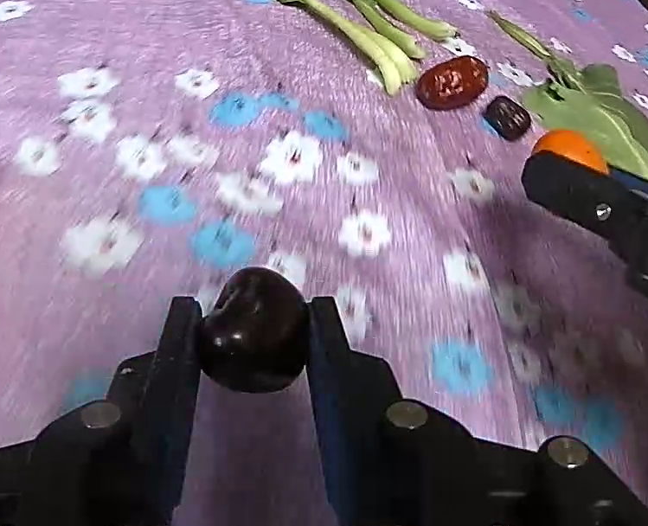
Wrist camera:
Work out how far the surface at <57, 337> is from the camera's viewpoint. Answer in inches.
Roughly 6.2 inches from the viewpoint.
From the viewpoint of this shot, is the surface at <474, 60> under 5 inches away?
No
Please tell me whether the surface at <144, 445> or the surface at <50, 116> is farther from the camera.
The surface at <50, 116>, it's more distant.
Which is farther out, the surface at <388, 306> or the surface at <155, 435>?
The surface at <388, 306> is farther.
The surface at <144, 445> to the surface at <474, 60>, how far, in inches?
They're about 10.0 inches apart.
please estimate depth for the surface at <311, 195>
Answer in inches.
8.6 inches from the camera.
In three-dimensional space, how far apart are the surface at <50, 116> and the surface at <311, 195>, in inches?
4.7 inches or so.
